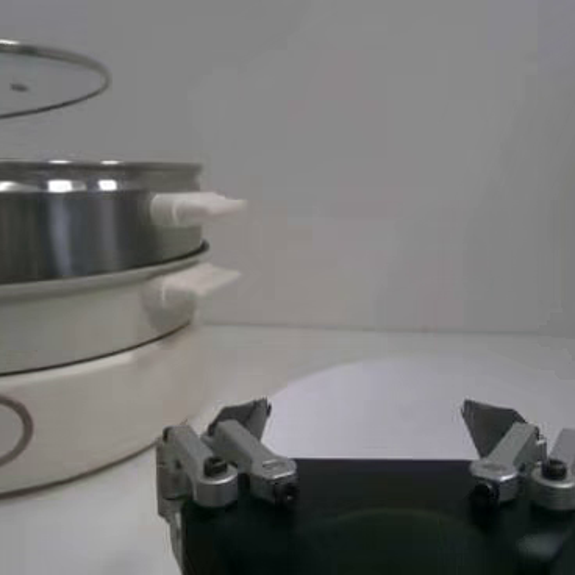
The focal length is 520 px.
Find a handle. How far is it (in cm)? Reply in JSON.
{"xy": [178, 210], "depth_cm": 36.7}
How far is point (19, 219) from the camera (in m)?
0.309
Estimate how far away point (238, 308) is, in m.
0.747
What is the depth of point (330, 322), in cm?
73.6
